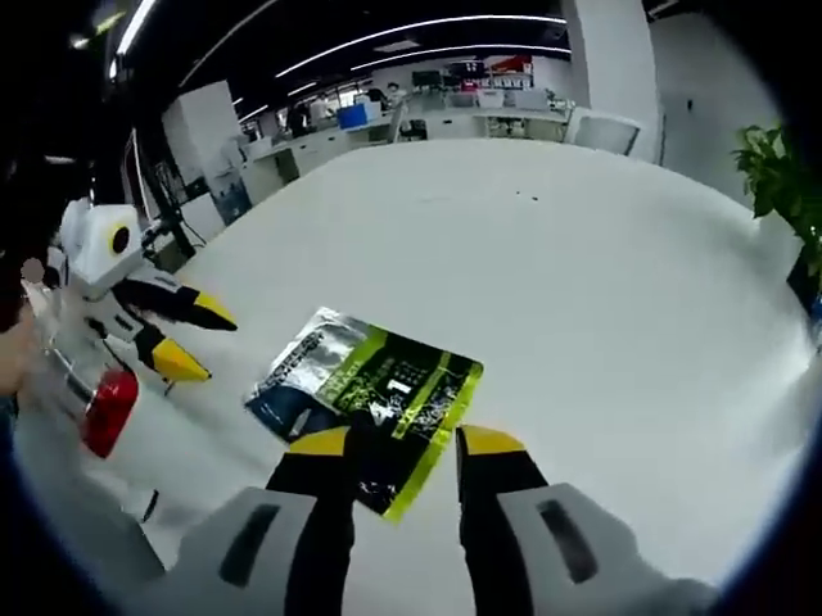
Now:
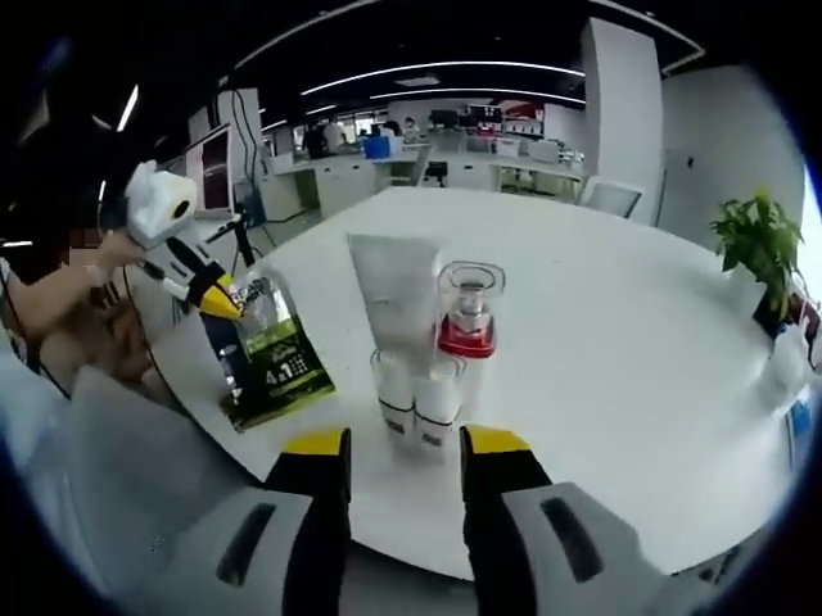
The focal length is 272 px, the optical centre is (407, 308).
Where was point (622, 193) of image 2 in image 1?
[617, 127]
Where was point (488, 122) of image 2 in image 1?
[474, 79]
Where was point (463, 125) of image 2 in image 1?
[448, 84]
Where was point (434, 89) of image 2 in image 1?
[415, 52]
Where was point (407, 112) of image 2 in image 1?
[390, 78]
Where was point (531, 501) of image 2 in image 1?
on the gripper
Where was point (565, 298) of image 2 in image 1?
[520, 261]
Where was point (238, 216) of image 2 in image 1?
[157, 220]
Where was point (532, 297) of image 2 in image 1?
[458, 264]
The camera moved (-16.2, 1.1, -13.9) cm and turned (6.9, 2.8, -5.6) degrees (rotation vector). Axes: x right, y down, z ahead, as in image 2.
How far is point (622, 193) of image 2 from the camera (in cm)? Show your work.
In image 1: (617, 127)
Lens distortion: too large to triangulate
Estimated depth: about 85.0 cm
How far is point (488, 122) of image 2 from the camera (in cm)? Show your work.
In image 1: (474, 79)
Lens distortion: too large to triangulate
Estimated depth: about 377.7 cm
